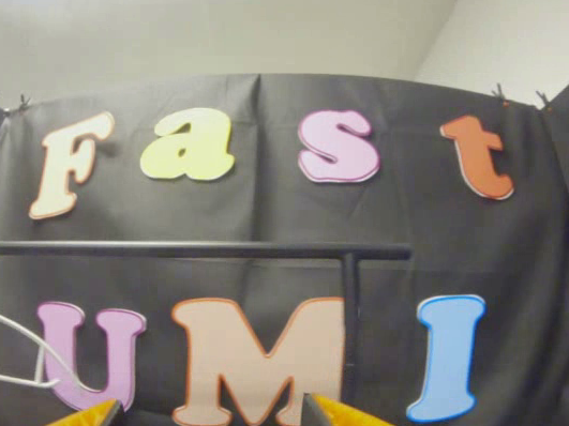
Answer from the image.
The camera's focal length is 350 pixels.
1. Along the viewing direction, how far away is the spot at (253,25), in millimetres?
1647 mm
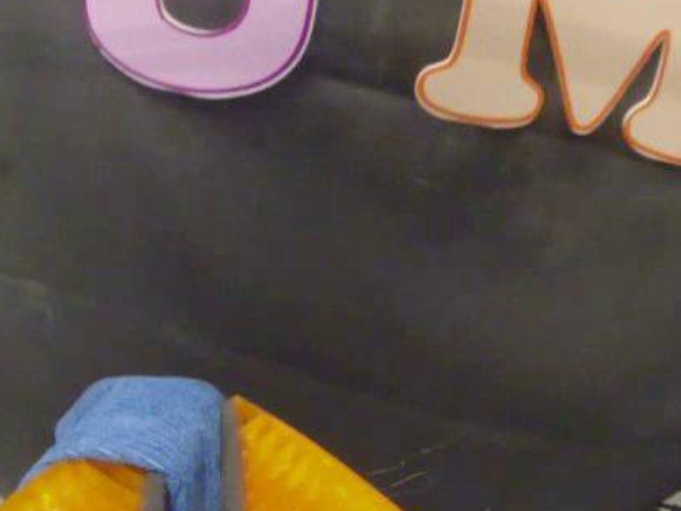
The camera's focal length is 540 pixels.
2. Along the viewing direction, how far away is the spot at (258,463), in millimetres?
107 mm
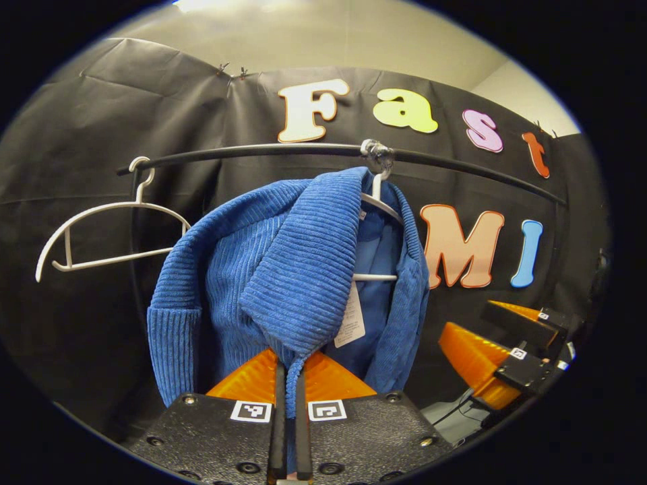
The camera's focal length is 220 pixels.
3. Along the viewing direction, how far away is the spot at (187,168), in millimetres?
539 mm
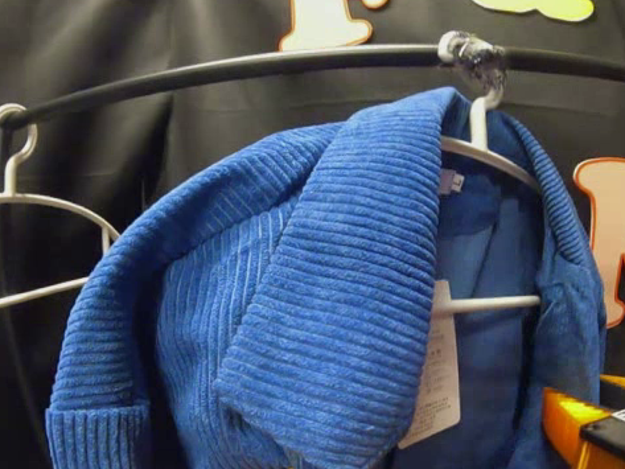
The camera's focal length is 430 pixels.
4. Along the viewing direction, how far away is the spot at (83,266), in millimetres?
591 mm
